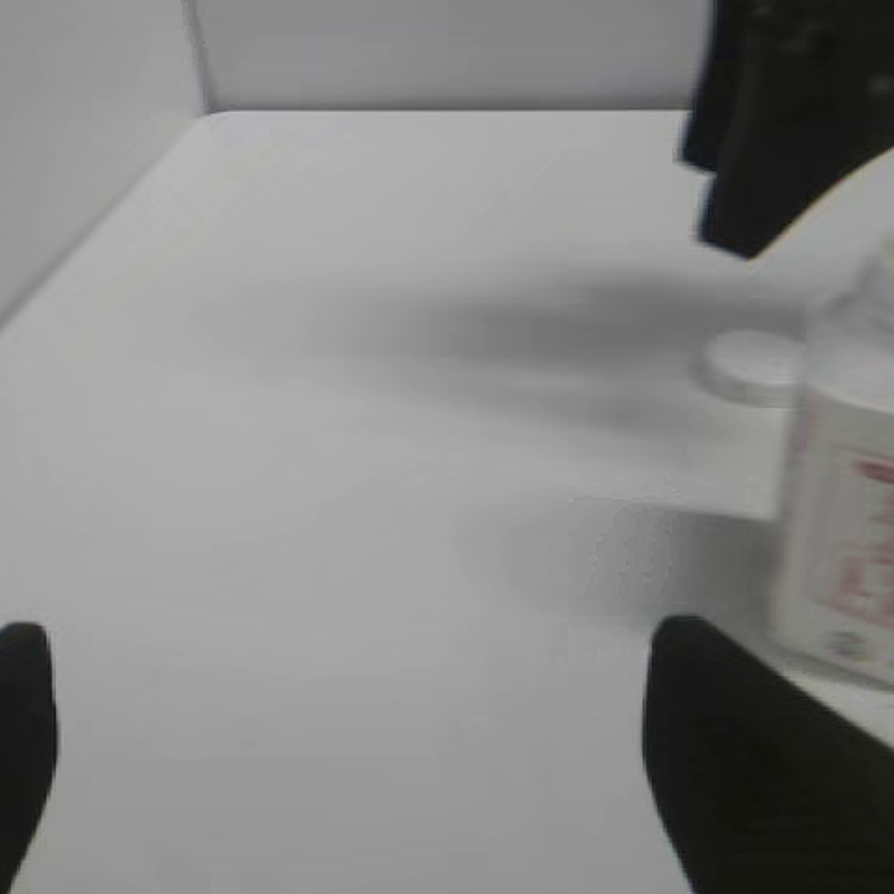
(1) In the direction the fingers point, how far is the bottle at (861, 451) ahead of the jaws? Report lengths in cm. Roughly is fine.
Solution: Around 14 centimetres to go.
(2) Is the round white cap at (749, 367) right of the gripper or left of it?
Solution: I'm going with right.
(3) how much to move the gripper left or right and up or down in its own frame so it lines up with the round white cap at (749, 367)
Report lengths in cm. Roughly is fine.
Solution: Move the gripper 19 centimetres to the right and 6 centimetres down.
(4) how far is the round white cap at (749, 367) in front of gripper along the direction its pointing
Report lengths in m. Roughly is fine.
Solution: Roughly 0.31 metres.
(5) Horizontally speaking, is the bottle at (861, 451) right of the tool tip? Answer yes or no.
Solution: yes
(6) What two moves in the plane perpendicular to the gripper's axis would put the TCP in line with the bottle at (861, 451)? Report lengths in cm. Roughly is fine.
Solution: The alignment correction needed for the bottle at (861, 451) in the gripper frame is 15 centimetres to the right and 3 centimetres down.
